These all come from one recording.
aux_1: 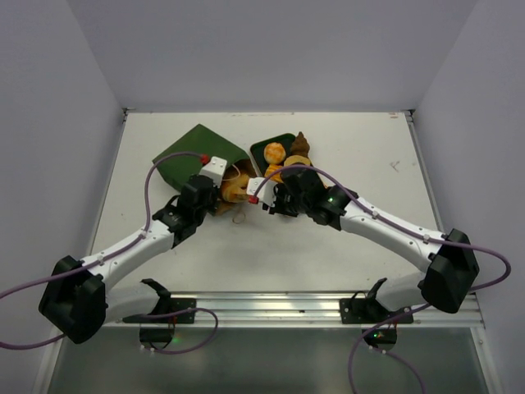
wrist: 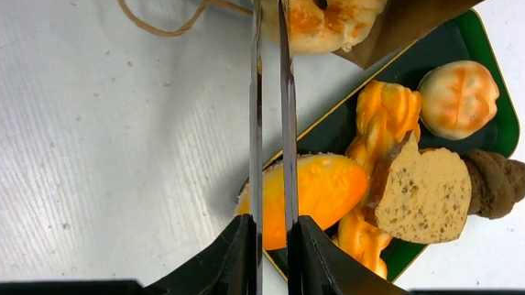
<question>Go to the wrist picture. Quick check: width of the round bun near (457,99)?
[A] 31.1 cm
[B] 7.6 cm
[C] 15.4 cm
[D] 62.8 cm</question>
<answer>B</answer>
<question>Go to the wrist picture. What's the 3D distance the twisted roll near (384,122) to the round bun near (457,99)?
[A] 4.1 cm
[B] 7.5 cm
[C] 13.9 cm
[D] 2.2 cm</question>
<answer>B</answer>
